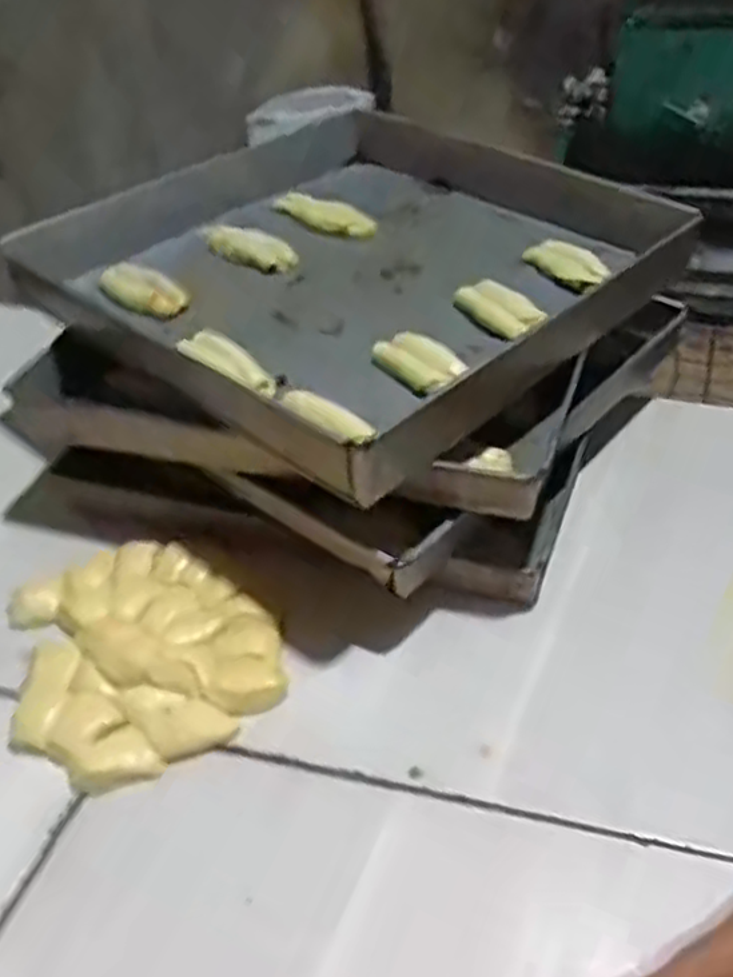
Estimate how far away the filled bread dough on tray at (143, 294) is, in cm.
79.6
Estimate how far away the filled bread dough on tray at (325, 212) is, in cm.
92.2
